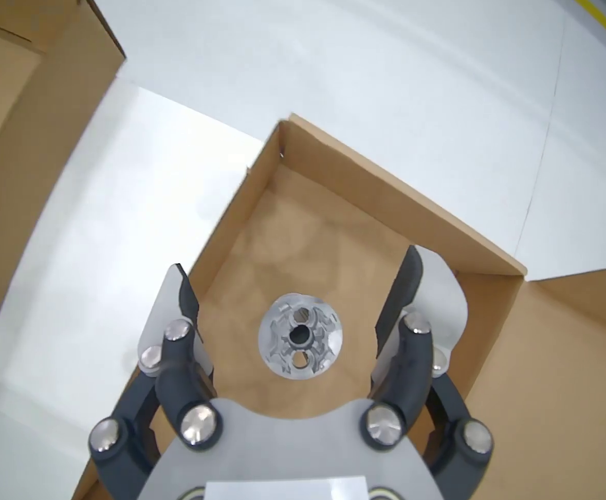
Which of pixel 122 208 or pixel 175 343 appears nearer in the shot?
pixel 175 343

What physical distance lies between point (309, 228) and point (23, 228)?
23.0cm

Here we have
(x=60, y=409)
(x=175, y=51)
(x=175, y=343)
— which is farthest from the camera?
(x=175, y=51)

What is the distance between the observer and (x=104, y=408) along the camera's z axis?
0.680 ft

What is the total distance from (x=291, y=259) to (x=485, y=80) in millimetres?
414

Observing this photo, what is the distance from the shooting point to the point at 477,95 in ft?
1.13

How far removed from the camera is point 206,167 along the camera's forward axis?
0.702 ft

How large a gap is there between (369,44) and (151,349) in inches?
16.45

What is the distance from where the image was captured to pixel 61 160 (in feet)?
0.63

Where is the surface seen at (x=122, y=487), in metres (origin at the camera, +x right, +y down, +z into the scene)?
(-0.045, 0.059, 0.058)

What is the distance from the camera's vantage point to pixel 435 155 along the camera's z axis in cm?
32.8

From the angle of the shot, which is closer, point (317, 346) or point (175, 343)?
point (175, 343)

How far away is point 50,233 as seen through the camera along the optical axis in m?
0.20

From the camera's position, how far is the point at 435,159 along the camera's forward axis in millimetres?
328

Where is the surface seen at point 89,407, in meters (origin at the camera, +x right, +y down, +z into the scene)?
(-0.185, 0.137, 0.206)

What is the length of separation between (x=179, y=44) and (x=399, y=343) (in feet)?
1.25

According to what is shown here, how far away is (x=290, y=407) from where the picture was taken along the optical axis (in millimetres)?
226

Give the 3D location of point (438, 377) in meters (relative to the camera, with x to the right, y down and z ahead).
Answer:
(0.045, 0.043, 0.083)

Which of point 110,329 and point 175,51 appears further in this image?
point 175,51

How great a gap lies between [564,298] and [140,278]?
0.33 m

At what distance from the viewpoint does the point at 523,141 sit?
13.93 inches

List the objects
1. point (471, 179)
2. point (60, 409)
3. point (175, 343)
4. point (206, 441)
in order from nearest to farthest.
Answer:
point (206, 441)
point (175, 343)
point (60, 409)
point (471, 179)

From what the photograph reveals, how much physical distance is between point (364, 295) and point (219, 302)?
13.1 cm
